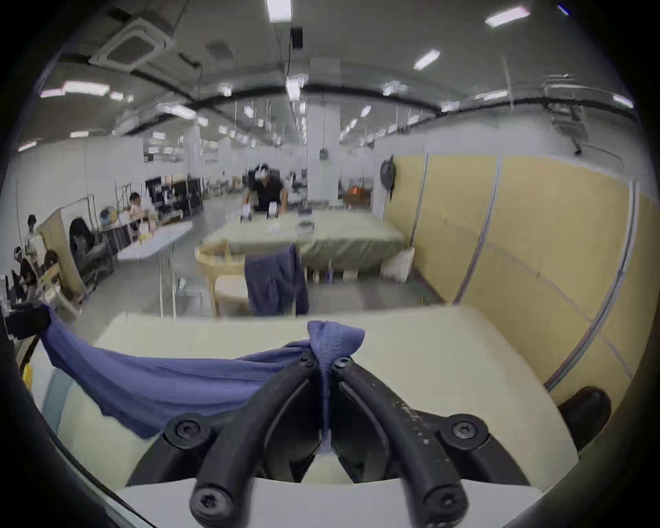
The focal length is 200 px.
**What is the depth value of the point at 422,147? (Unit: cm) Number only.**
235.5

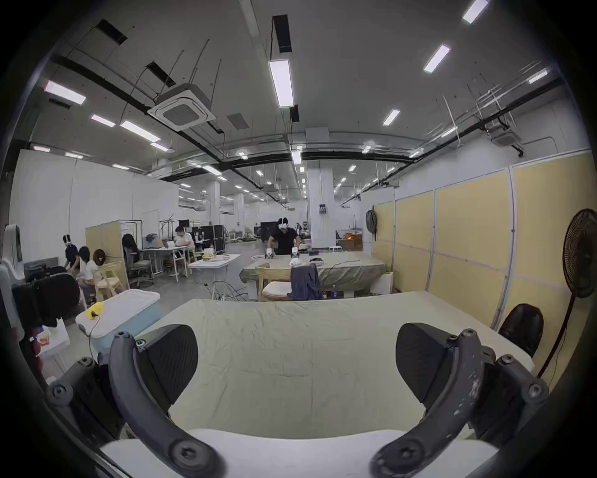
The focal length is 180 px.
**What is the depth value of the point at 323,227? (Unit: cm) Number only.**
697.2

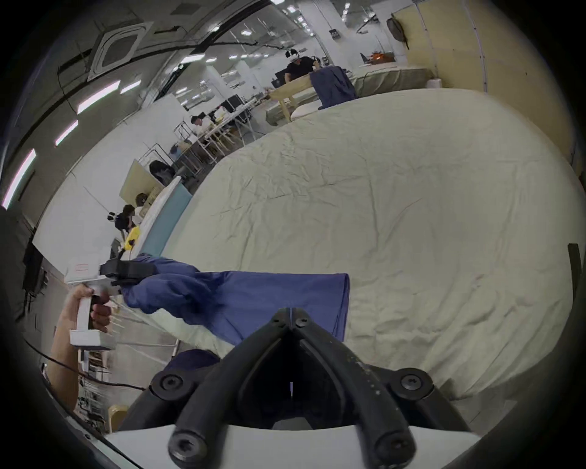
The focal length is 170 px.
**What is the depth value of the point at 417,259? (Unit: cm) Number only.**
21.9

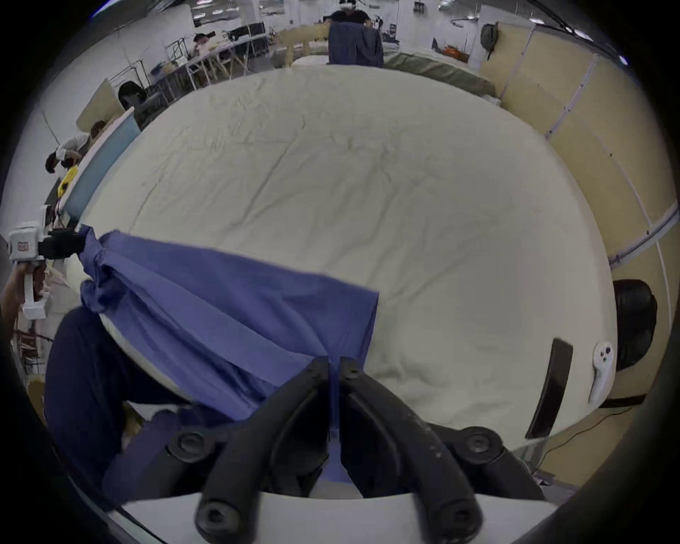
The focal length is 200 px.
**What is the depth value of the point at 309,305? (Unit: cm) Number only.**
19.1

